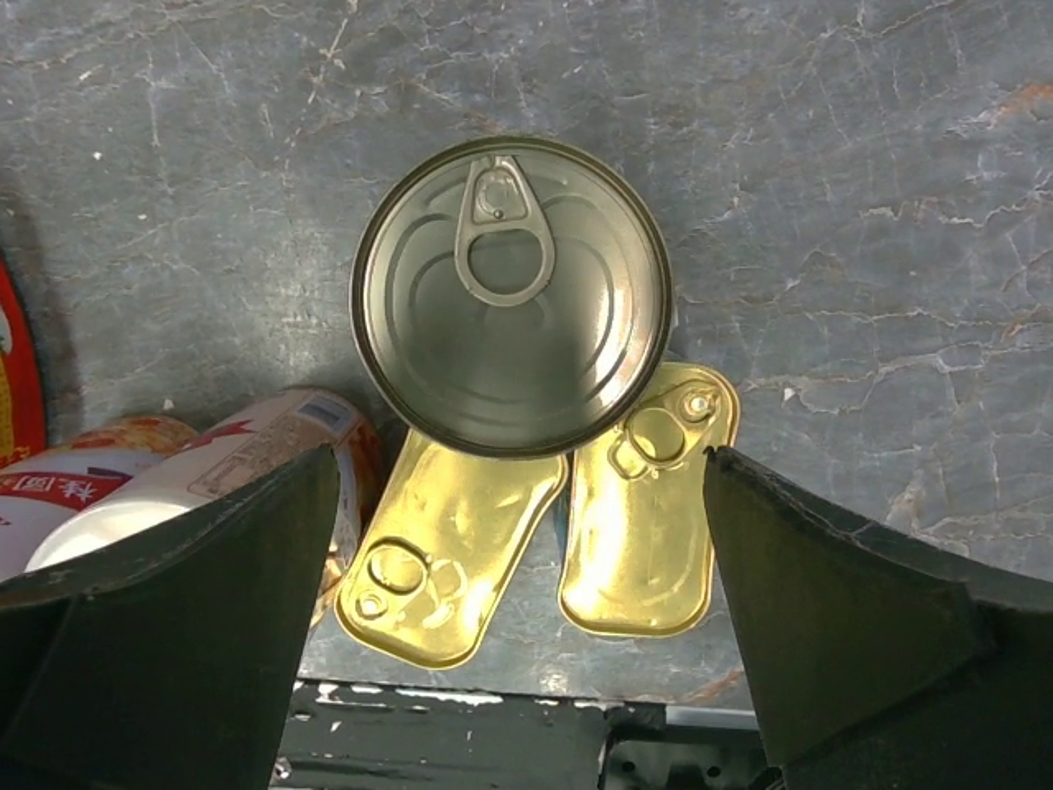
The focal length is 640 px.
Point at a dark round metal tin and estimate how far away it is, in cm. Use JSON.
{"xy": [502, 369], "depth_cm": 15.3}
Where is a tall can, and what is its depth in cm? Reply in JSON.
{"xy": [56, 484], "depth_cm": 18.8}
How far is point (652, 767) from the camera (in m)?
0.29
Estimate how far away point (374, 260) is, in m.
0.15
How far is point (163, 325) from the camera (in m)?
0.25
